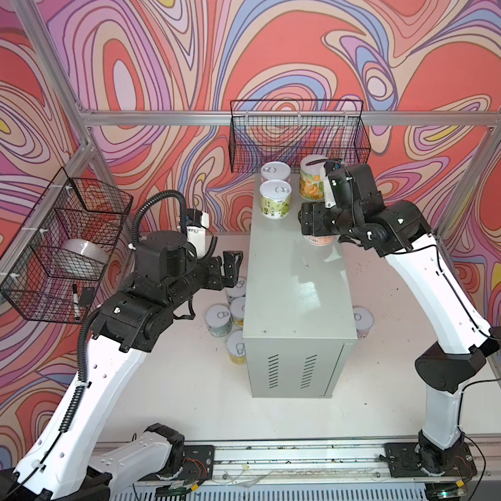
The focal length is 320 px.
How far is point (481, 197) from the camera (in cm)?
105.9
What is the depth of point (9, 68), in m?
0.689
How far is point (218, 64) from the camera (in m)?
0.844
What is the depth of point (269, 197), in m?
0.740
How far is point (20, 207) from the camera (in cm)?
71.0
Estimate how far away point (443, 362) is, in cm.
49.4
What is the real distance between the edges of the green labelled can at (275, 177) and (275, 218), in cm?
10.0
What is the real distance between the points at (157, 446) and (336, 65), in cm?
97.8
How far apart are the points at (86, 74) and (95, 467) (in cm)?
90.6
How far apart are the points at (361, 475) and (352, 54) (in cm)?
103.8
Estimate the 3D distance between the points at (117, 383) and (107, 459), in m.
0.185
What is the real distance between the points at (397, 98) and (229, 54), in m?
0.483
